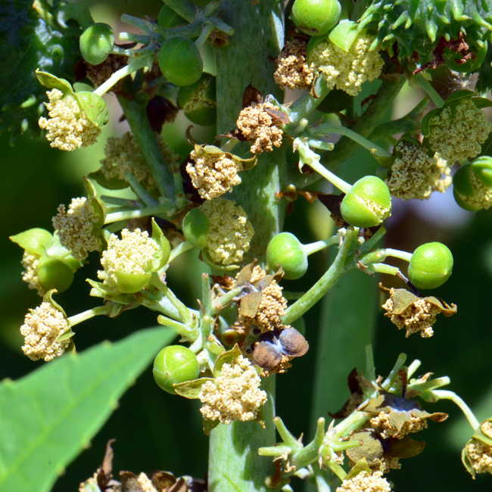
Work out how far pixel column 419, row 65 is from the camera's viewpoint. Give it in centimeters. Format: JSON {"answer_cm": 14.2}
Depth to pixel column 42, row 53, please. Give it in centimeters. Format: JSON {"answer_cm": 16.2}
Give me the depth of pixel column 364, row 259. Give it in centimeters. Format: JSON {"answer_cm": 14.8}
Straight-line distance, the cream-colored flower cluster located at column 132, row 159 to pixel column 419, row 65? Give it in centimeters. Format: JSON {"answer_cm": 5.3}
